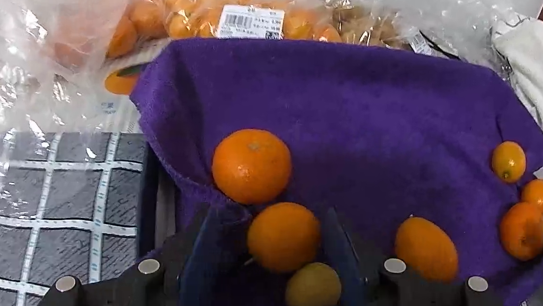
<question>How distant is the larger mandarin near column 252, row 165 from the orange mandarin near column 282, row 236?
a) 0.019 meters
b) 0.038 meters</question>
<answer>b</answer>
<question>distance from camera to the yellowish kumquat?
a) 0.167 meters
b) 0.106 meters
c) 0.068 meters</question>
<answer>b</answer>
<question>Hey, which is nearer the camera, the orange mandarin near column 282, row 236 or the larger mandarin near column 252, row 165?
a) the orange mandarin
b) the larger mandarin</question>
<answer>a</answer>
<question>need width of the orange mandarin near column 282, row 236
a) 0.095 meters
b) 0.031 meters
c) 0.018 meters
d) 0.054 meters</question>
<answer>b</answer>
